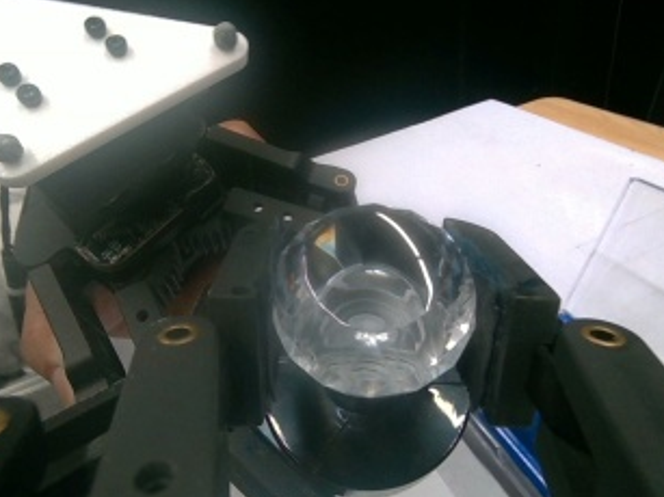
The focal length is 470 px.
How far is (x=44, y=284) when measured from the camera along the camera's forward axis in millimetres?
131

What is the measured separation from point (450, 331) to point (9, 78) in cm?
9.9

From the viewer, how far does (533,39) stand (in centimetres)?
136.4

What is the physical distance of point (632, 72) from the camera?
129.2 cm

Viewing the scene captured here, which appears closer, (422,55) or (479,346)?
(479,346)

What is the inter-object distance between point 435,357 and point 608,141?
0.513 metres

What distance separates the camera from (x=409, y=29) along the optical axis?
3.738 feet

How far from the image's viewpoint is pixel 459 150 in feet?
1.616

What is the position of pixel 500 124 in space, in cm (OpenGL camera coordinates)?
(19.0, 14.0, -53.1)

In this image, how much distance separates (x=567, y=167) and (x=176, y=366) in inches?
17.76

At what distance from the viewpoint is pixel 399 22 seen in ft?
3.662

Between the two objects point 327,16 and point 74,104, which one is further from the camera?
point 327,16

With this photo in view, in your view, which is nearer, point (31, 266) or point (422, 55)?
point (31, 266)

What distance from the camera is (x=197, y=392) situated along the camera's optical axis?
0.058m

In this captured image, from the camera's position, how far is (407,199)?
427 mm

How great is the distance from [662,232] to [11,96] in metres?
0.262

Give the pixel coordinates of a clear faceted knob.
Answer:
[370,301]

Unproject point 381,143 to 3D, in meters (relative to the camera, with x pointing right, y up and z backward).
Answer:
(0.056, 0.119, -0.533)
